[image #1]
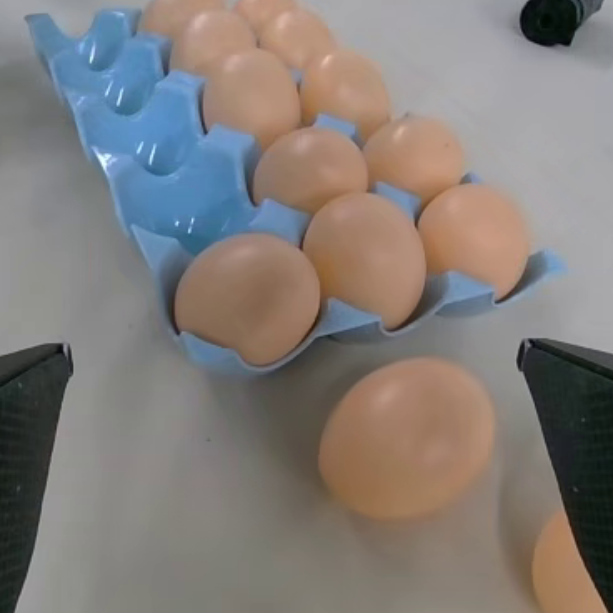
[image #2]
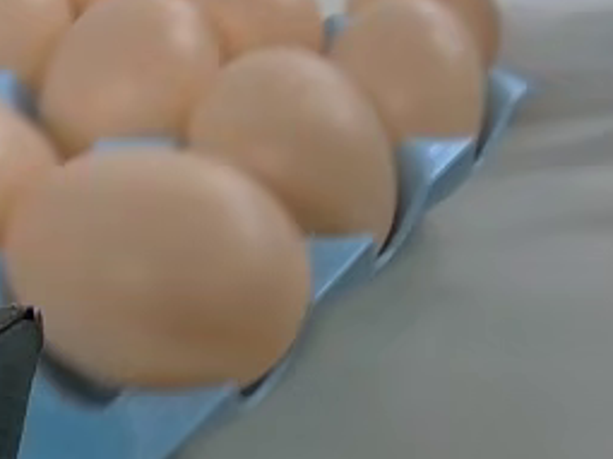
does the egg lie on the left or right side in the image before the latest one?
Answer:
right
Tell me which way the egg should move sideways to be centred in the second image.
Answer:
right
